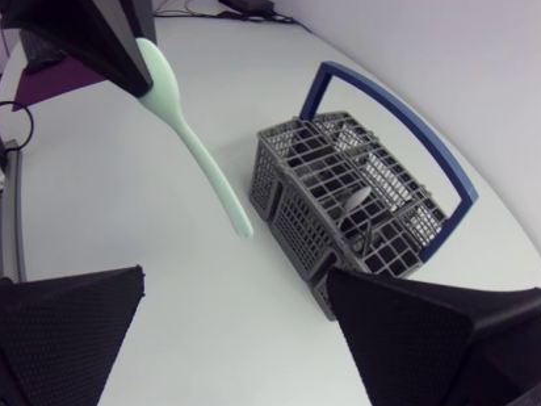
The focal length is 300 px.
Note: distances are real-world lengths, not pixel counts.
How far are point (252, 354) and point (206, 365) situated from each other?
52 mm

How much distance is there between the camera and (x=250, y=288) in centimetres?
34.6

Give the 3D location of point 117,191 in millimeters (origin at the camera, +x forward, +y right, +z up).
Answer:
(392, -220, 17)

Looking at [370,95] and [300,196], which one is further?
[300,196]

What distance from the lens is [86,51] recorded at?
92 millimetres

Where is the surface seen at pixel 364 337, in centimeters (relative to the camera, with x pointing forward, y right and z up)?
(7.9, 2.8, -3.9)

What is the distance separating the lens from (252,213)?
41.3 cm

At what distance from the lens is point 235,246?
0.377m

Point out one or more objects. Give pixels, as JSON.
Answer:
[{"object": "long pale mint-green plastic spoon", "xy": [196, 143]}]

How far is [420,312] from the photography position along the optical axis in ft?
0.181

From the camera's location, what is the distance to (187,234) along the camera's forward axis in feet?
1.226

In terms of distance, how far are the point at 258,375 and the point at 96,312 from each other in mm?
272

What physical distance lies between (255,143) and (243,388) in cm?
37.3

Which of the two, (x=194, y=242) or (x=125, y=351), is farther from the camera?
(x=194, y=242)

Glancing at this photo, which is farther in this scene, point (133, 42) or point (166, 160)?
point (166, 160)

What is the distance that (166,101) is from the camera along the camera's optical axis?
4.49 inches

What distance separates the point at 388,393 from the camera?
0.062 meters

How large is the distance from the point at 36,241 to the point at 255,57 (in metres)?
0.649
